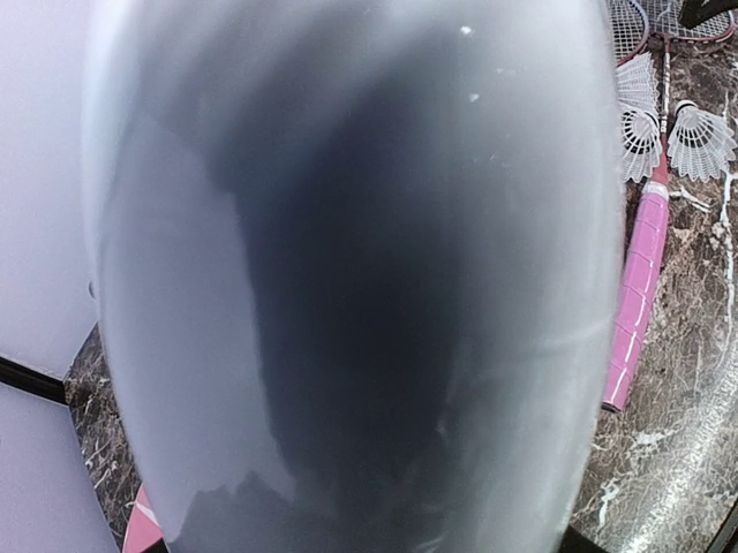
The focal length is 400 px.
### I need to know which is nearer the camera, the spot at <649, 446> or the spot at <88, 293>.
The spot at <649, 446>.

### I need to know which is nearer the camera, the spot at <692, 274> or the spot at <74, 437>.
The spot at <692, 274>.

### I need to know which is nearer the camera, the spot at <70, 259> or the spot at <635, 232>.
The spot at <635, 232>.

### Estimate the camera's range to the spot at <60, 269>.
48.7 centimetres.

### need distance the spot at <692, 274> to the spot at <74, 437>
80.7 centimetres.

